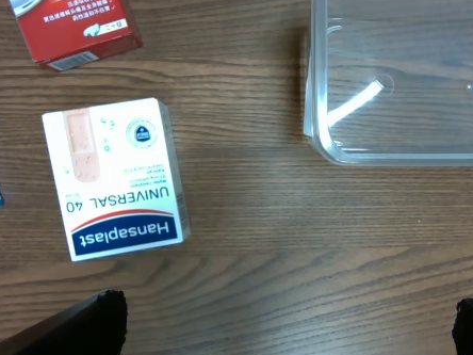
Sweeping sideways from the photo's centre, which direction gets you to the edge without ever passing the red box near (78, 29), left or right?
Right
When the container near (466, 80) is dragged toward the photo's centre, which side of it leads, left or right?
Left
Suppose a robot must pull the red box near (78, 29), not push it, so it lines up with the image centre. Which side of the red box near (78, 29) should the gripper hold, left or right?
Right
